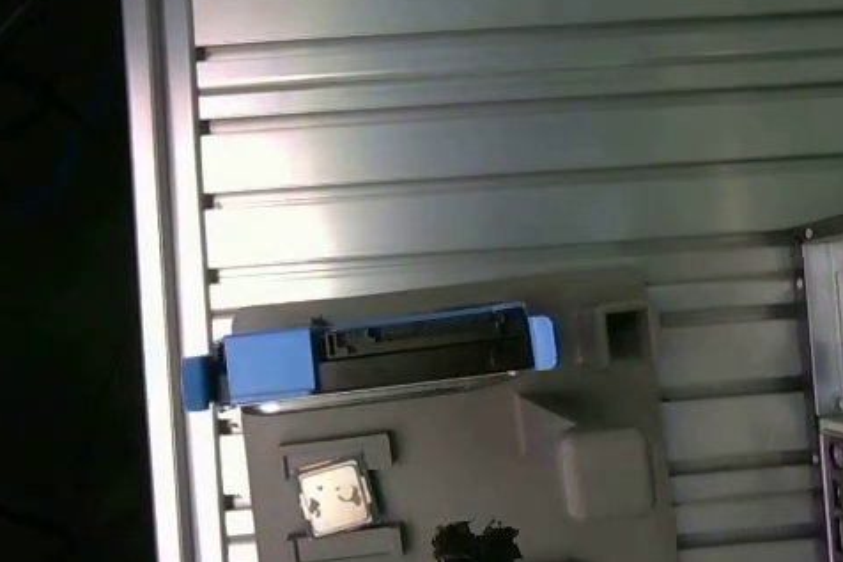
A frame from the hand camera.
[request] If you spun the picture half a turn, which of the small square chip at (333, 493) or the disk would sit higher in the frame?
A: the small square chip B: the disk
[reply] A
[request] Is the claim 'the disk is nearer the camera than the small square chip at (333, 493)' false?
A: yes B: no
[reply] B
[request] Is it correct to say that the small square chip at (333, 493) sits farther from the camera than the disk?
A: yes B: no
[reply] A
